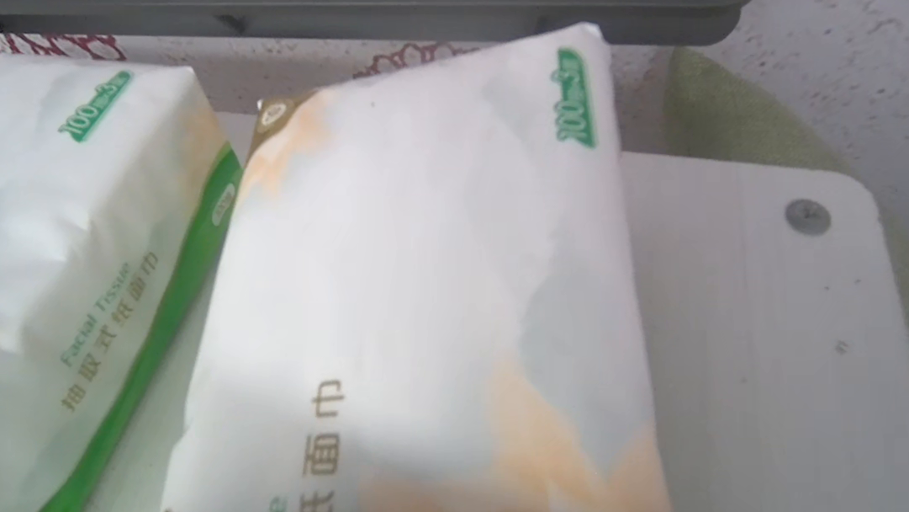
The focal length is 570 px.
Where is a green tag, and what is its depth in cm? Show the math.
Pixel: (82, 122)
Endpoints: (70, 135), (125, 71)
Span in the image = sqrt((125 - 70)^2 + (135 - 71)^2) = 84 px
Real span: about 2.3 cm
Depth = focal length * real span / span in the image = 570 * 2.3 / 84 = 15.6 cm
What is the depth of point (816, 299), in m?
0.157
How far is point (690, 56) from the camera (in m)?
0.339
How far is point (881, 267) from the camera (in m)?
0.160
